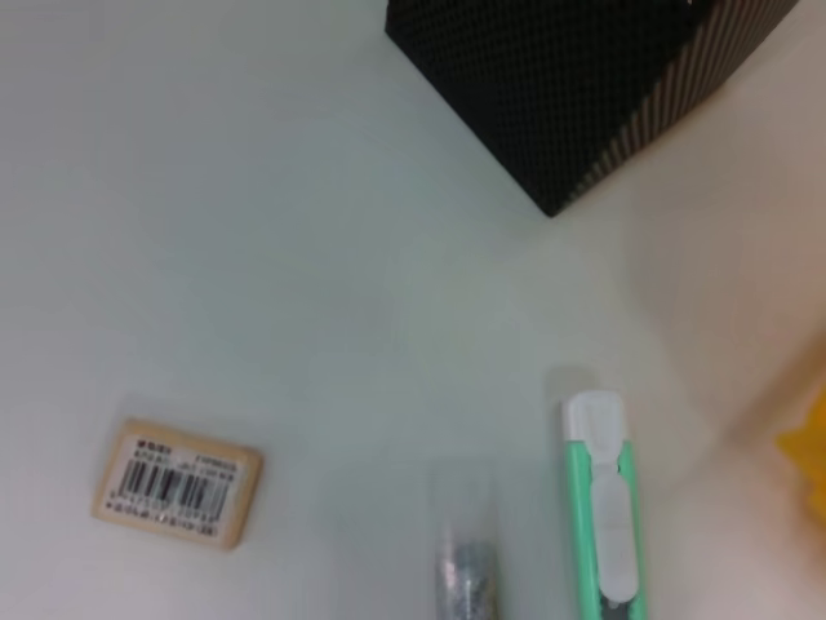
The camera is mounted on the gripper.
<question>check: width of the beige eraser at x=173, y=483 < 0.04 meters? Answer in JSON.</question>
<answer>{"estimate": true}</answer>
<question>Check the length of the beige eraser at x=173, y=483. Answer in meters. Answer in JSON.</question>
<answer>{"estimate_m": 0.033}</answer>
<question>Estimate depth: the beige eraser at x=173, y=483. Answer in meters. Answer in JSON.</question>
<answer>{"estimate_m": 0.174}</answer>
